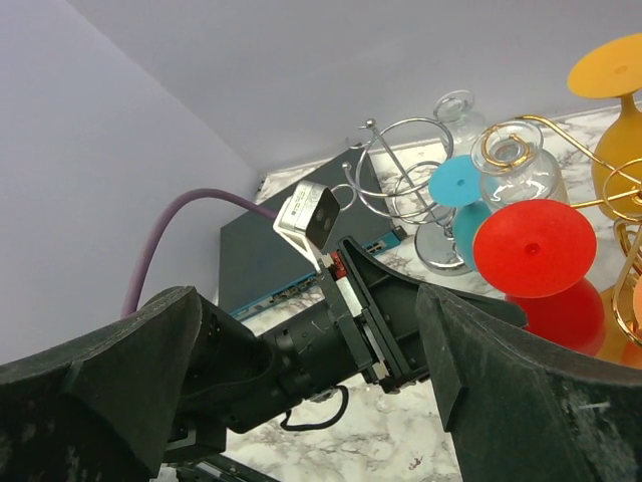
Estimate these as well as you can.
[request] Between the spot at (103, 338) and the spot at (344, 378), which is nearer the lens?
[reply] spot at (103, 338)
[request] As seen in the photo, which lies farther from the camera: the spot at (589, 183) or the spot at (478, 445)?
[reply] spot at (589, 183)
[request] Distance, the spot at (456, 364) to the spot at (589, 183) in inches? Digits only.
[reply] 25.8
[request] Which is the closer of the two, the spot at (177, 83) or the spot at (349, 343)?
[reply] spot at (349, 343)
[request] How far into the scene is the spot at (456, 364), counting from the camera in inches? Digits only.
[reply] 4.3
